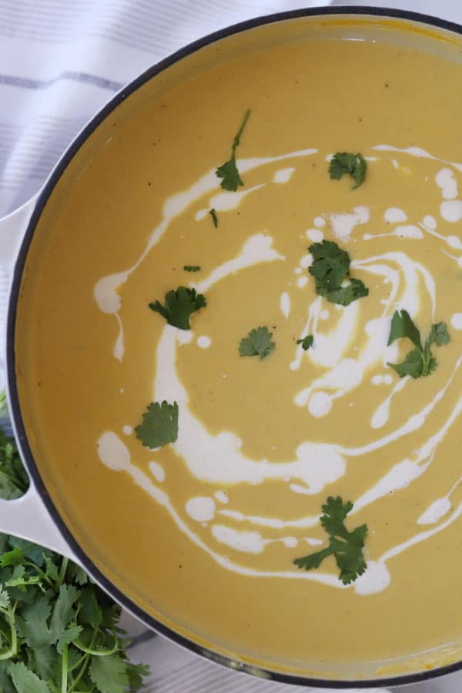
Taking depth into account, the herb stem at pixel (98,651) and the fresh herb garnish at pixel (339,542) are 121 mm apart.
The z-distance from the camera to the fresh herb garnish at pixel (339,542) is 580 mm.
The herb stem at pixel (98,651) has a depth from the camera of 558 mm.
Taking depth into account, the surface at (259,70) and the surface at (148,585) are 240 mm apart.
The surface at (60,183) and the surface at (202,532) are 173 mm apart.
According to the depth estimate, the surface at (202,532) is 579 mm from the camera.
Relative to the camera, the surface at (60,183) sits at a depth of 542 mm.
